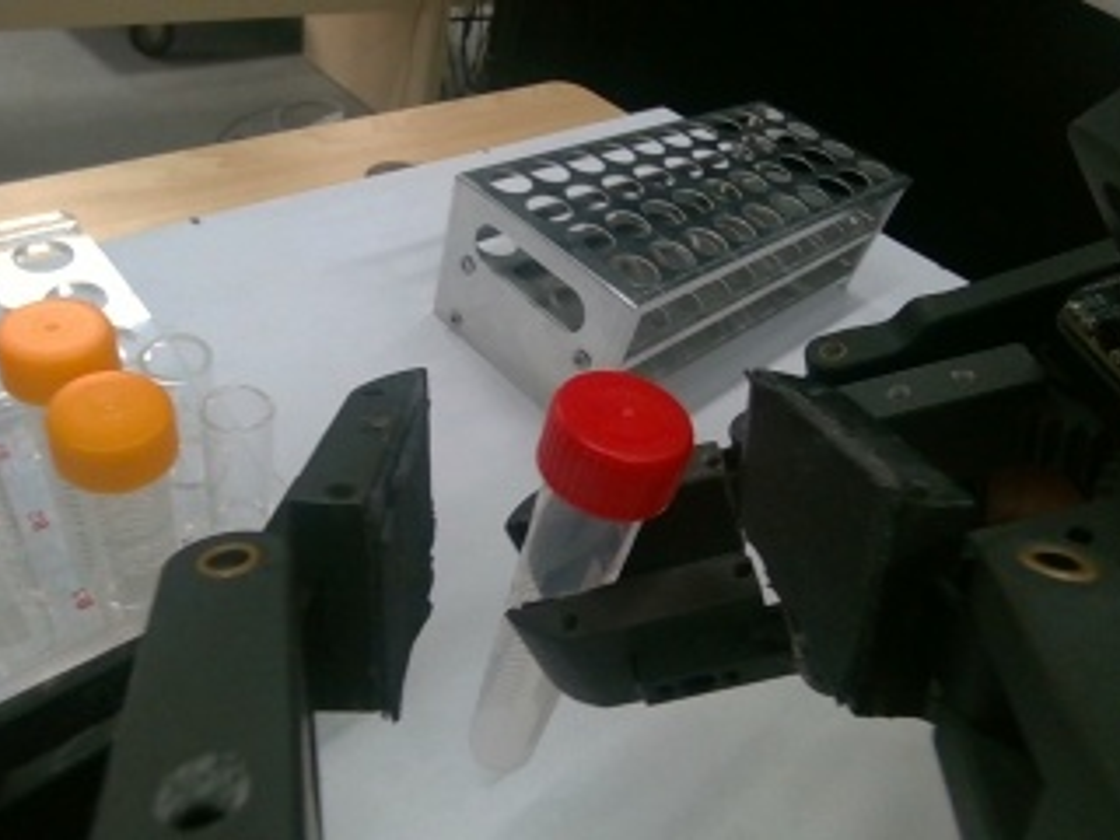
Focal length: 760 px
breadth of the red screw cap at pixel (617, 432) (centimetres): 2.0
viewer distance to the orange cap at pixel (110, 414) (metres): 0.131
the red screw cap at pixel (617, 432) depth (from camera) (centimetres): 10.6
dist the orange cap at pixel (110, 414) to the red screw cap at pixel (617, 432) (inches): 3.5
